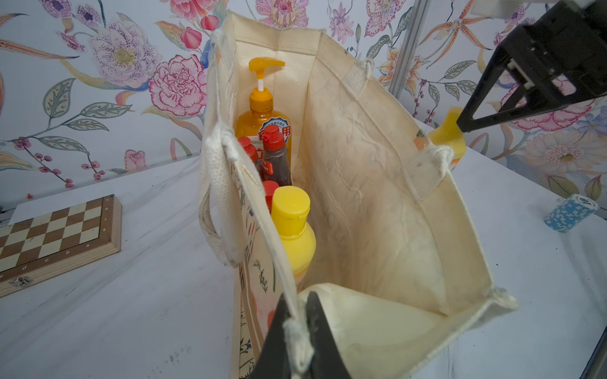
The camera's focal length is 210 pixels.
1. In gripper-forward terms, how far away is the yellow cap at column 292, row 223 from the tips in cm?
Roughly 5.7 cm.
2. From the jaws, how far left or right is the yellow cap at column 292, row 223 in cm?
For the yellow cap at column 292, row 223: 0.6 cm left.
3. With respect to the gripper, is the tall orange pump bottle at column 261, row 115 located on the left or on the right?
The tall orange pump bottle at column 261, row 115? left.
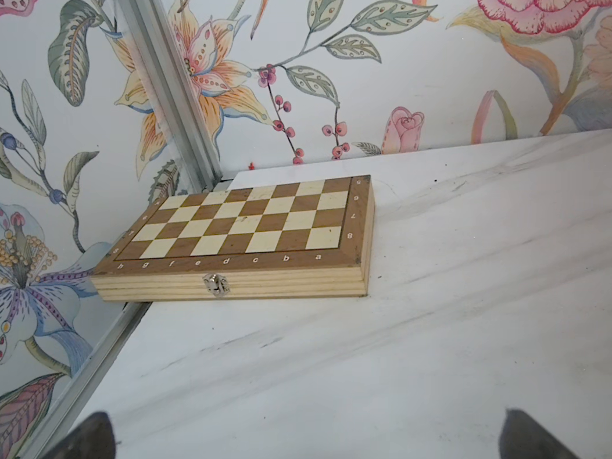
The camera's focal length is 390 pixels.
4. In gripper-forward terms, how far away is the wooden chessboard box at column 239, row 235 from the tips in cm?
Roughly 23.0 cm.
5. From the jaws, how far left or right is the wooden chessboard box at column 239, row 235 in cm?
For the wooden chessboard box at column 239, row 235: 6.0 cm left.
